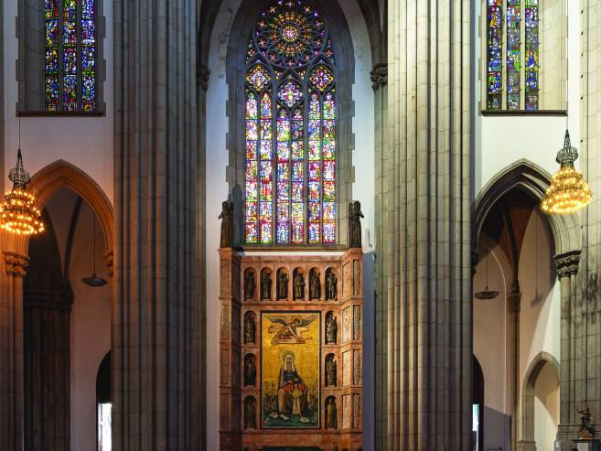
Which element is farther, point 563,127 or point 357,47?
point 357,47

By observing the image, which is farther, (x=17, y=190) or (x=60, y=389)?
(x=60, y=389)

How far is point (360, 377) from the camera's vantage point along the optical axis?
31935mm

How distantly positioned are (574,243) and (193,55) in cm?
1180

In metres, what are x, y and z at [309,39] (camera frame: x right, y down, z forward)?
(0.35, -7.06, 35.58)

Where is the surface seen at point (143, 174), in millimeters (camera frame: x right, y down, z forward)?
(-4230, -1377, 25116)

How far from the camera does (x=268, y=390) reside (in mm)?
33037

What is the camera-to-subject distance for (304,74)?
116 feet

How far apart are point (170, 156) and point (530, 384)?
1524 cm

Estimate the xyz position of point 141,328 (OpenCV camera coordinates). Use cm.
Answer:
(-416, 270, 2441)

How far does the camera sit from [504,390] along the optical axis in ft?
111

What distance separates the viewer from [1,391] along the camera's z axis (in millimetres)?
24914

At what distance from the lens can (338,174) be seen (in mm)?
34484

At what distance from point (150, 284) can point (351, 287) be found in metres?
9.39

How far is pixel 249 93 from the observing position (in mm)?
35214

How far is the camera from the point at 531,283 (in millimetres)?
32360

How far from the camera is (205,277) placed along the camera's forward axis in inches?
1297

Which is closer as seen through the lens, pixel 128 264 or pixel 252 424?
pixel 128 264

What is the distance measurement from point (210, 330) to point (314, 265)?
432 cm

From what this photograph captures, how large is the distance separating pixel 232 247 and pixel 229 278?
1.17 meters

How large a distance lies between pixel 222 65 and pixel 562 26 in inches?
517
